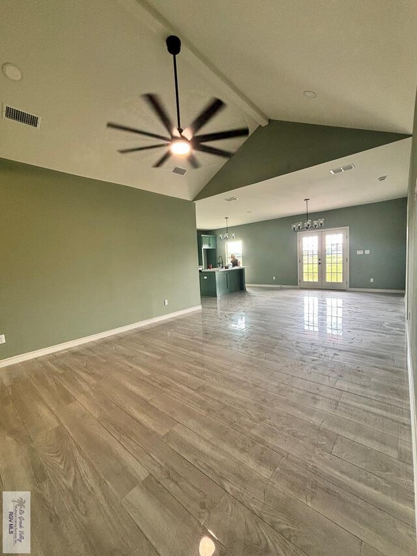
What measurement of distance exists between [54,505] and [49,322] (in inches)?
111

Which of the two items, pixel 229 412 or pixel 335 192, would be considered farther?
pixel 335 192

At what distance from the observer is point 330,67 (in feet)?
6.87

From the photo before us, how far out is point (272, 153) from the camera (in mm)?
4109

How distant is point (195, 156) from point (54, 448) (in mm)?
4598

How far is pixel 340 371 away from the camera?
2.37 meters

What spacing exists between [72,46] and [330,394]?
13.7 ft

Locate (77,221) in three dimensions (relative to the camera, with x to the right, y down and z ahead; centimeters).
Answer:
(-222, -96, 370)

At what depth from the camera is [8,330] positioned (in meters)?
3.04

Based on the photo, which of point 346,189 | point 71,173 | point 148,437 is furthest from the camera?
point 346,189

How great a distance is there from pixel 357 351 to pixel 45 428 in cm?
344

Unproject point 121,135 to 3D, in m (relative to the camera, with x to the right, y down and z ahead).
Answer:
(-1.26, -2.06, 3.15)

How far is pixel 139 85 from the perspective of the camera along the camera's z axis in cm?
269

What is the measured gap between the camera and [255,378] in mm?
2309

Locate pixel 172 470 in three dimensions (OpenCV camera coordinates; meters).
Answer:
(-0.22, 1.18, 1.34)

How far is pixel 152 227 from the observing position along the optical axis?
4.84m

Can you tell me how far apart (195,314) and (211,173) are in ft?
10.9

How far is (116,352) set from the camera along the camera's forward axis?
3229 mm

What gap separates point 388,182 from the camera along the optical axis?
479 centimetres

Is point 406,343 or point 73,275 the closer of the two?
point 406,343

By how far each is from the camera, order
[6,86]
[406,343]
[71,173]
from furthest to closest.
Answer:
[71,173]
[406,343]
[6,86]

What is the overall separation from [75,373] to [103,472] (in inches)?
64.9

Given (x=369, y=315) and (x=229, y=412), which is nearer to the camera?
(x=229, y=412)
